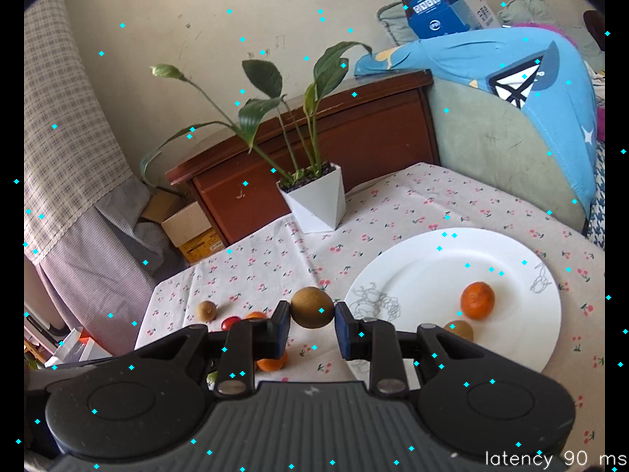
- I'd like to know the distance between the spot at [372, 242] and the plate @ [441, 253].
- About 4.0 inches.
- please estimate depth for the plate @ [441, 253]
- About 10.4 inches.
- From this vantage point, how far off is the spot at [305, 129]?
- About 16.0 inches.
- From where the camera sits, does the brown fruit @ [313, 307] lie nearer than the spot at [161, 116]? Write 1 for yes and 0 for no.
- 1
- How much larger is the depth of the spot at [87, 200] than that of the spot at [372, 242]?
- About 3.0 inches.
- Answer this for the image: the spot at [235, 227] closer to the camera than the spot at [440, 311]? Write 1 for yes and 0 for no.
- 0
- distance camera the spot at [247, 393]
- About 2.2 inches.
